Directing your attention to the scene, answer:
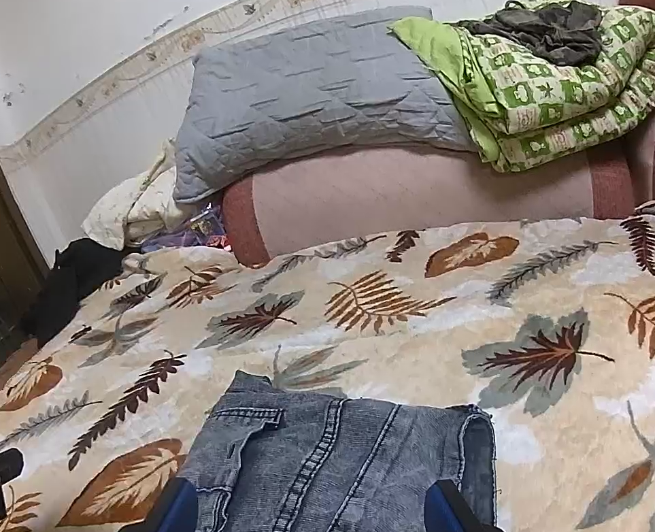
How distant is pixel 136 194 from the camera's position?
89.4 cm

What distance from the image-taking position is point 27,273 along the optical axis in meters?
1.21

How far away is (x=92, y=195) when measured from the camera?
1220 millimetres

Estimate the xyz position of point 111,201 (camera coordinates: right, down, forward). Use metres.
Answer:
(-0.514, -0.183, 0.917)

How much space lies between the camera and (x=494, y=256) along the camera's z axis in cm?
58.0

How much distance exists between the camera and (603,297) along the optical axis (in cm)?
41.0

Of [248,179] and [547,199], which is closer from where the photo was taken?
[547,199]

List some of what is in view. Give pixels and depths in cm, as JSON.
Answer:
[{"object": "grey-blue denim pants", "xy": [327, 505], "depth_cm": 22.5}, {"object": "grey pillow", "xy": [313, 98], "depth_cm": 71.9}, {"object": "green quilt", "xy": [564, 84], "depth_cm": 51.8}]

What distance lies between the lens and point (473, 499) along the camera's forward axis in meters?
0.23

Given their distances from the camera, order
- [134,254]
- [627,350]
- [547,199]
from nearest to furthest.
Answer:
[627,350] < [547,199] < [134,254]

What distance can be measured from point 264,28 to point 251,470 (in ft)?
3.29

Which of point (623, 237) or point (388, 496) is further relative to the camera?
point (623, 237)

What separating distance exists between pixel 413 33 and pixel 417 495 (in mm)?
763

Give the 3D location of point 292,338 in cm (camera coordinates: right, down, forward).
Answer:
(-4.3, 8.9, 50.8)

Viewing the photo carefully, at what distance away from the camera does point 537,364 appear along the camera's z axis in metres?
0.36

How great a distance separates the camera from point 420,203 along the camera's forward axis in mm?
724

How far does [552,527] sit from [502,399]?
0.450 feet

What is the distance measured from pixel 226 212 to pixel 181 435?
1.806 feet
